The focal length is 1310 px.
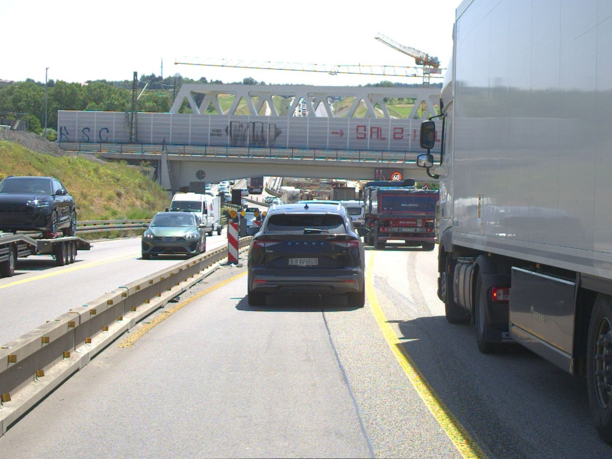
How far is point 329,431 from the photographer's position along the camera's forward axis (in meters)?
9.00

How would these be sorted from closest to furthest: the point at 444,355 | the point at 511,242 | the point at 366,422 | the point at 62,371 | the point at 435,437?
the point at 435,437
the point at 366,422
the point at 62,371
the point at 511,242
the point at 444,355

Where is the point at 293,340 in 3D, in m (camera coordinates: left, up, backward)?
(0.14, -1.28, -15.26)

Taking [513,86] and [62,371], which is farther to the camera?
[513,86]

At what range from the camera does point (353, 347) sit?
1458 centimetres

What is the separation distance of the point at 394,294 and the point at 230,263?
35.9 ft

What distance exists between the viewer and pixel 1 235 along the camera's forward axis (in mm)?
26306

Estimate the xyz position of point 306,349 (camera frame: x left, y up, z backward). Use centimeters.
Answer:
(-1, -130, -1427)

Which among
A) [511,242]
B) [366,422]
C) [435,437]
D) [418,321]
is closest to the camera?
[435,437]

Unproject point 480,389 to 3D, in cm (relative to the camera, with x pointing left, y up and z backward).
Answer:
(-150, -137, -1127)

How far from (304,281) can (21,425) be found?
10216mm

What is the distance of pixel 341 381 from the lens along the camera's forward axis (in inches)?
453

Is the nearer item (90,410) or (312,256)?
(90,410)

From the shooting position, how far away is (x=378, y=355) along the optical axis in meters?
13.7

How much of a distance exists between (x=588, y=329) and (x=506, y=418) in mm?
1153

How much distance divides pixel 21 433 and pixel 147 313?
321 inches

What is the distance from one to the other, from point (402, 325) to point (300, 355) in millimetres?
4047

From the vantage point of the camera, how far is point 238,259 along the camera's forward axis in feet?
113

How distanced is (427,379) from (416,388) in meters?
0.64

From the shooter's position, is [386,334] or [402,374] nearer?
[402,374]

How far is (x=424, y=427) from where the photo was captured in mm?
9220

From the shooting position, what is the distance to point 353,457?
8.07 meters

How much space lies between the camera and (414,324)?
57.9ft
